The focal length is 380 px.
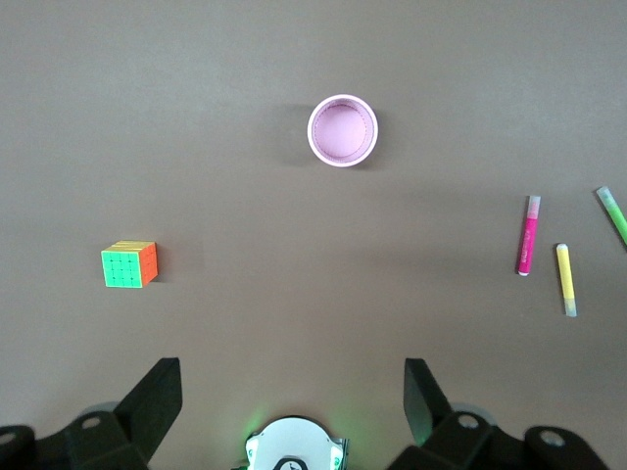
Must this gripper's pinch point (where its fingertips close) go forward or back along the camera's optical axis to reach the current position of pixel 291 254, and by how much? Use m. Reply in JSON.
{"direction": "forward", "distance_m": 0.464}

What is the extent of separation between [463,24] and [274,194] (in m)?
0.364

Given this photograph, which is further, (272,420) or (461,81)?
(272,420)

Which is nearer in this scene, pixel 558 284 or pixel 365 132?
pixel 365 132

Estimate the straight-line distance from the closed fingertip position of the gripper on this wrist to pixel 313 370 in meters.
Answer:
0.552

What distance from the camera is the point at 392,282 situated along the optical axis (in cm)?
63.5

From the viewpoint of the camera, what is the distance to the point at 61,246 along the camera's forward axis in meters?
0.638

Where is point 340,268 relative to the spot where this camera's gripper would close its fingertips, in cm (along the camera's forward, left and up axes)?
(46.7, -5.0, 1.3)

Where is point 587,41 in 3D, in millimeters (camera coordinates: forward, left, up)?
(527, -379, 277)

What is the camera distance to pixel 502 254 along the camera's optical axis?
61.6 centimetres

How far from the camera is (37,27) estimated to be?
1.798 feet

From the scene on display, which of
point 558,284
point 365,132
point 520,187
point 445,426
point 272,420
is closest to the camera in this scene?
point 445,426

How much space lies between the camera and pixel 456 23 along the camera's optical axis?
52.6 cm

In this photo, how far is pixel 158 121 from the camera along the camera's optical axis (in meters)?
0.578

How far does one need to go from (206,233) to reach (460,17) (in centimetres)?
49.6

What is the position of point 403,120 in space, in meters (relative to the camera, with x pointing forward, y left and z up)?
(0.565, -0.129, 0.176)

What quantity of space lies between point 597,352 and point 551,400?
0.118 m

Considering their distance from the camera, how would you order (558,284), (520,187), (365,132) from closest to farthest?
(365,132) < (520,187) < (558,284)

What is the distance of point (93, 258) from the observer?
64.2 centimetres

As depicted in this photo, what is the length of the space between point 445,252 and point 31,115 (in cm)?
68.4

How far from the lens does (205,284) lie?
0.649 meters

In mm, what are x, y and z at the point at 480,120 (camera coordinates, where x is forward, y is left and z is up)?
(561, -244, 176)

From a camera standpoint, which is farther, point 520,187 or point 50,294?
point 50,294

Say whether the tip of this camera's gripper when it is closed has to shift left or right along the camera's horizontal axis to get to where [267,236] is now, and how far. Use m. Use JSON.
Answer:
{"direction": "left", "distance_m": 0.068}

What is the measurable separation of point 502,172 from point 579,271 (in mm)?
218

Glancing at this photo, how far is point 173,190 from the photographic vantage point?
0.606 meters

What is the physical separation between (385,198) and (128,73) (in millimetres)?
430
